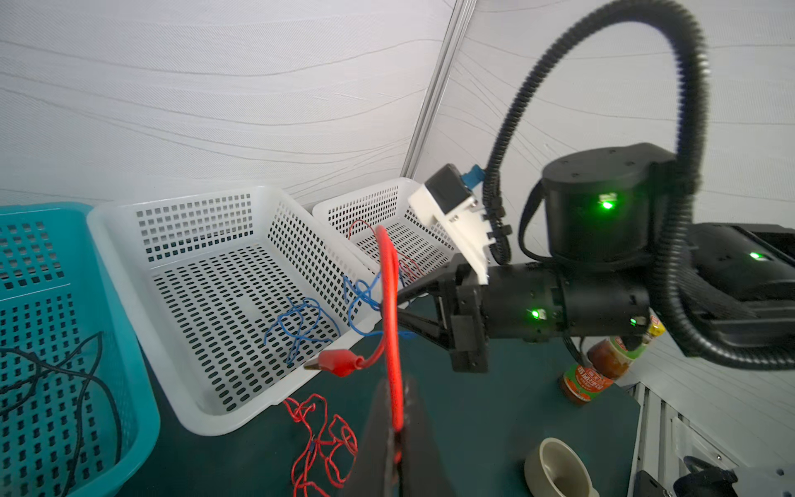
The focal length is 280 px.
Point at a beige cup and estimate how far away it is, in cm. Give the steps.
Position in the image: (556, 466)
Opposite edges: (524, 467), (585, 467)
Size in pixels = 585 - 524 = 61 px
Actual size ≈ 7.5 cm
Distance = focal length * actual size / size in pixels = 280 * 7.5 / 61 = 34.4 cm
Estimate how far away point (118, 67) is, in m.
0.342
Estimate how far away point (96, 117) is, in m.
0.355
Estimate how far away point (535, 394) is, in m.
0.481
